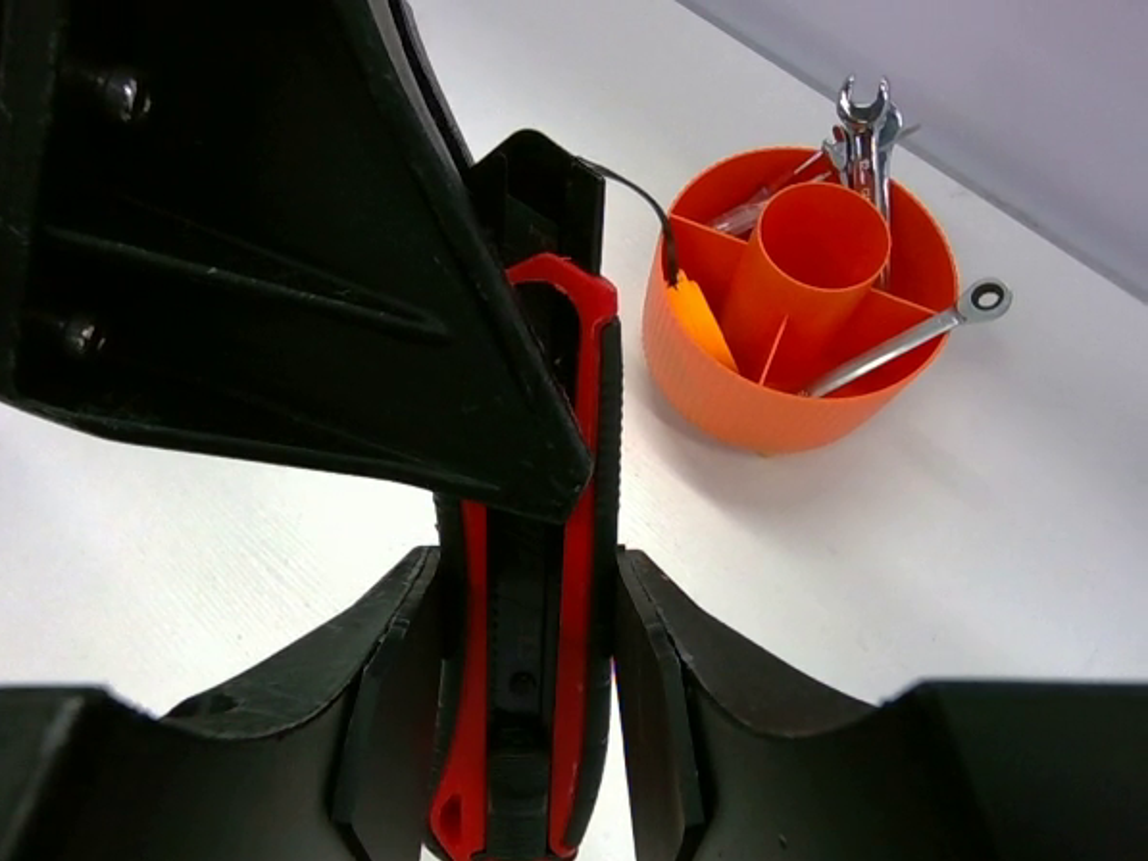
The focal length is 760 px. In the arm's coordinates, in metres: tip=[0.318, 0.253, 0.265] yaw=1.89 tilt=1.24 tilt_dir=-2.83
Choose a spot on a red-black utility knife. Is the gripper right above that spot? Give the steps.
Red-black utility knife: at (531, 633)
Going straight down, the gripper lands at: (526, 564)
Offset right in the picture ≈ 0.001 m
Offset up in the picture ≈ -0.014 m
Picture right, in the arm's axes = (cos(yaw), sin(yaw)) = (cos(1.89), sin(1.89)) = (-0.314, 0.949)
Picture up, in the arm's axes = (-sin(yaw), cos(yaw)) = (-0.949, -0.314)
Move = offset right × picture right + offset up × picture up = 0.001 × (-0.314, 0.949) + (-0.014) × (-0.949, -0.314) = (0.013, 0.005) m
Target = tip + move = (0.318, 0.253) + (0.013, 0.005) = (0.331, 0.258) m
Distance to move = √(0.013² + 0.005²) = 0.014 m
Lined up (within 0.02 m)? 0.014 < 0.02, so yes
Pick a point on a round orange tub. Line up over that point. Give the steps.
Round orange tub: at (766, 412)
Going straight down, the gripper lands at: (526, 564)
Offset right in the picture ≈ 0.115 m
Offset up in the picture ≈ 0.123 m
Picture right, in the arm's axes = (cos(yaw), sin(yaw)) = (cos(1.89), sin(1.89)) = (-0.314, 0.949)
Picture up, in the arm's axes = (-sin(yaw), cos(yaw)) = (-0.949, -0.314)
Move = offset right × picture right + offset up × picture up = 0.115 × (-0.314, 0.949) + 0.123 × (-0.949, -0.314) = (-0.153, 0.071) m
Target = tip + move = (0.318, 0.253) + (-0.153, 0.071) = (0.165, 0.324) m
Distance to move = √((-0.153)² + 0.071²) = 0.169 m
Lined up already (within 0.02 m)? 0.169 ≥ 0.02, so no
